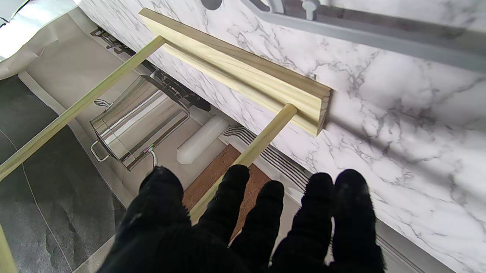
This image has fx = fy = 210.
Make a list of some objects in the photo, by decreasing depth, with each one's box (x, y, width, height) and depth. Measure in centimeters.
- stainless steel pot: [90, 75, 100, 96], 62.8 cm
- white cylinder: [177, 116, 52, 48], 54.4 cm
- brown wooden board: [183, 145, 87, 93], 51.9 cm

